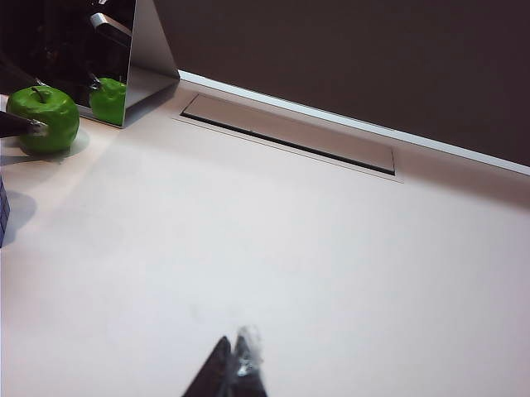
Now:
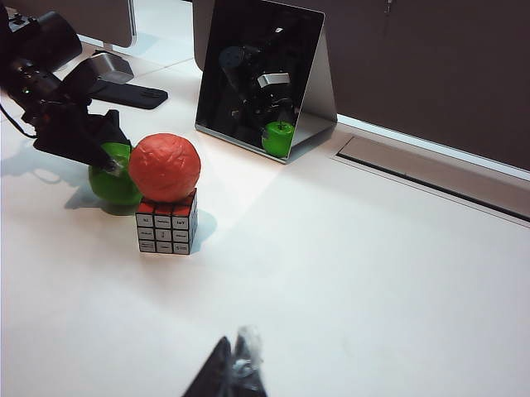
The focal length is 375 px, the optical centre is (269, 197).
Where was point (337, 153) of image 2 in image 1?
[181, 113]
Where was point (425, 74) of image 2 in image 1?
[261, 27]
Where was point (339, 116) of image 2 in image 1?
[180, 72]
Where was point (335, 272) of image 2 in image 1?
[184, 240]
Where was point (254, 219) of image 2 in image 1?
[86, 195]
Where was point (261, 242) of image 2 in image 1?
[96, 220]
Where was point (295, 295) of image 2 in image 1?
[139, 272]
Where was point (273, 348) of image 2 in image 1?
[116, 335]
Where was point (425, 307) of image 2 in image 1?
[272, 258]
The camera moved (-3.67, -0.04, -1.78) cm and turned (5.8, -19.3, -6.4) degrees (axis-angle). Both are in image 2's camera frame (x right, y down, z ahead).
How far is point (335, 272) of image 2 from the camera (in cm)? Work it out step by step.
Same point in image 1: (184, 240)
Lens distortion: small
Corrected for the turn = (184, 240) rotated by (-5.8, 19.3, 6.4) degrees = (305, 275)
Disparity in x = 305 - 335 = -30 px
Pixels from centre = 305 - 269 = 36 px
Depth = (focal length * move right - pixels from centre * move ahead) / disparity = (375 * (-3.67) - 36 * (-1.78)) / (-30) = (-1376.25 - (-64.08)) / (-30) = -1312.17 / (-30) = 43.7 cm
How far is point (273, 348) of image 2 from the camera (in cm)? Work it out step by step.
Same point in image 1: (116, 335)
Lens distortion: small
Corrected for the turn = (116, 335) rotated by (-5.8, 19.3, 6.4) degrees = (231, 356)
Disparity in x = 231 - 273 = -42 px
Pixels from centre = 231 - 269 = -38 px
Depth = (focal length * move right - pixels from centre * move ahead) / disparity = (375 * (-3.67) - (-38) * (-1.78)) / (-42) = (-1376.25 - 67.64) / (-42) = -1443.89 / (-42) = 34.4 cm
